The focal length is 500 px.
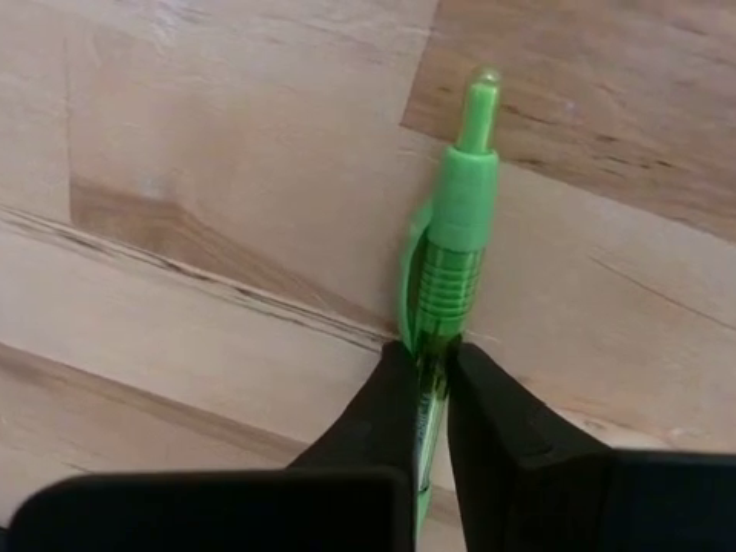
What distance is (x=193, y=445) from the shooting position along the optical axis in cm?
11.2

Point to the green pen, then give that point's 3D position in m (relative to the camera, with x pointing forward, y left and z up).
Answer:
(451, 230), at (0.079, -0.013, 0.007)

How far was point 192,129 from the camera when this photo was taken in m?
0.081

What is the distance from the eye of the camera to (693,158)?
7.4 cm

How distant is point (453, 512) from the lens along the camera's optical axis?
11.3cm

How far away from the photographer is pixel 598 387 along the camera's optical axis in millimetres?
95

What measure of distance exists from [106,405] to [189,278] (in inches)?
1.58

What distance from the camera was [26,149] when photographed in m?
0.085

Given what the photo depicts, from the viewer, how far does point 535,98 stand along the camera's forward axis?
7.3 cm

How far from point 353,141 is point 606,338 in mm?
57

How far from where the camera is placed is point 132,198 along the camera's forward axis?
0.285ft

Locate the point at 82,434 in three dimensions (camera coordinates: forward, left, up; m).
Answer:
(0.114, 0.065, -0.036)

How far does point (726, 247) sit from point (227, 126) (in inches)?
3.30

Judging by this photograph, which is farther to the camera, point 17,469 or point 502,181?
point 17,469

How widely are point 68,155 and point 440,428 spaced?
3.28 inches

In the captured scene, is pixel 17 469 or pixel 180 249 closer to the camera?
pixel 180 249

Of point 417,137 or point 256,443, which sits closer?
point 417,137

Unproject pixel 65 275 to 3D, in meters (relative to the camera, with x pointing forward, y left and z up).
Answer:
(0.095, 0.057, 0.000)
